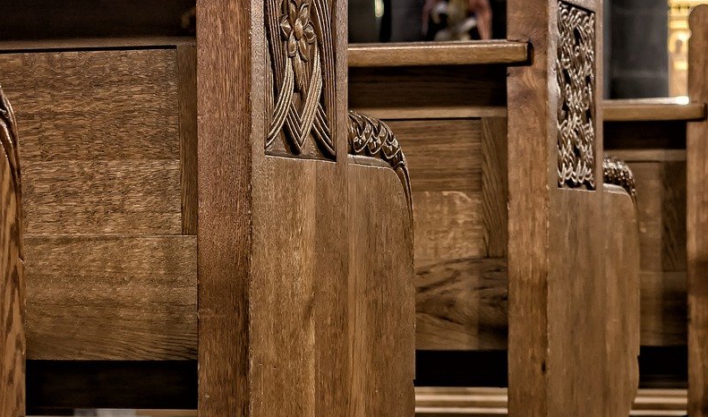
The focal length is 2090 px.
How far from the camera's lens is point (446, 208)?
3.47 meters

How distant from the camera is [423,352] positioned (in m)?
3.54

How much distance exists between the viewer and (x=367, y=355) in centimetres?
276

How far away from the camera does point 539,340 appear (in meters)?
3.30

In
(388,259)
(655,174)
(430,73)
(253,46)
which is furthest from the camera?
(655,174)

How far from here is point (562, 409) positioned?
338 centimetres

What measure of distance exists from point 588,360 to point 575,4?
23.6 inches

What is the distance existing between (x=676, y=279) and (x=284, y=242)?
2039mm

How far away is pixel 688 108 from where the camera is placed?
4.20 metres

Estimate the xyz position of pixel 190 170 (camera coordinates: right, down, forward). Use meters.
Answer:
(-0.20, -0.05, 2.54)

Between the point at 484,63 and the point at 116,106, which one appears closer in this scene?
the point at 116,106

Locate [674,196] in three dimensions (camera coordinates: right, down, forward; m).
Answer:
(0.67, -0.03, 4.35)

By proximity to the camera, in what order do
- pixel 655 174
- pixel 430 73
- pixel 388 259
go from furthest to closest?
pixel 655 174 → pixel 430 73 → pixel 388 259

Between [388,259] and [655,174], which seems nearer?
[388,259]

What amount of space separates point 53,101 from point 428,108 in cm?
95

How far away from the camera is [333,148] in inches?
103

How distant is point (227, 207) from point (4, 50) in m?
0.40

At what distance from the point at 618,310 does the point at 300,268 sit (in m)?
1.30

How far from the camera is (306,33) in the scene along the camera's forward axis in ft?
8.31

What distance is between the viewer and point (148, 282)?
2.59 metres

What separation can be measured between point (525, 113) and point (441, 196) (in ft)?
0.81

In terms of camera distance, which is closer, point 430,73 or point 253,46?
point 253,46

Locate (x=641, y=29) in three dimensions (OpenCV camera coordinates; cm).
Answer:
(151, -95, 1101)
